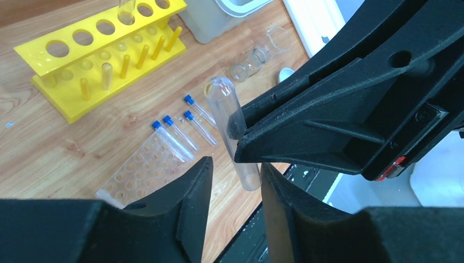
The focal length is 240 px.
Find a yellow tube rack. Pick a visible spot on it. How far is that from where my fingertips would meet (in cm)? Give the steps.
Where the fingertips would meet: at (235, 163), depth ~ 14.9 cm
Yellow tube rack: at (67, 57), depth ~ 27.6 cm
Ahead = object depth - fingertip depth = 27.6 - 14.9 = 12.7 cm
Right of the fingertips ~ -19.9 cm
Down from the fingertips ~ -10.9 cm
Straight-line distance = sqrt(ahead**2 + right**2 + down**2) = sqrt(12.7**2 + (-19.9)**2 + (-10.9)**2) = 26.0 cm
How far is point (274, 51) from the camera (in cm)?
57.8
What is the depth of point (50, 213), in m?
0.032
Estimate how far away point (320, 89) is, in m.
0.105
